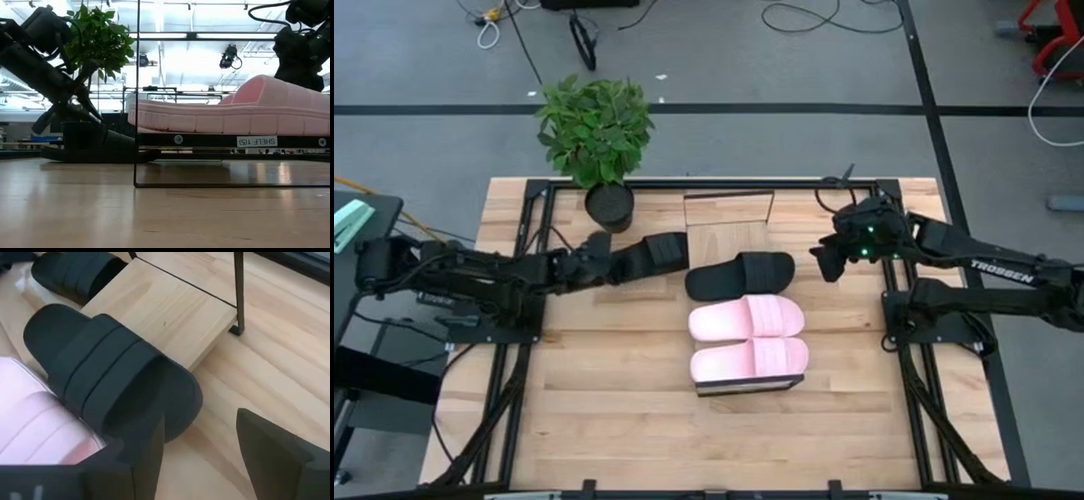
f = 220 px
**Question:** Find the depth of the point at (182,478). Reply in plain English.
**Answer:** Depth: 0.242 metres.

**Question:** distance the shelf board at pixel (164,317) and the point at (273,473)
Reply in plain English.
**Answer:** 0.229 metres

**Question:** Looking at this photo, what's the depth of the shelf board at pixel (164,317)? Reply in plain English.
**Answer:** Approximately 0.272 metres.

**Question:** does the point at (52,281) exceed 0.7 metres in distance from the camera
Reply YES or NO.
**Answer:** NO

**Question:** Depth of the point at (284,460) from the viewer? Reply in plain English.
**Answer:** About 0.064 metres from the camera.

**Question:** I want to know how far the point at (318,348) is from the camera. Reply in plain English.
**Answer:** Maybe 0.246 metres.

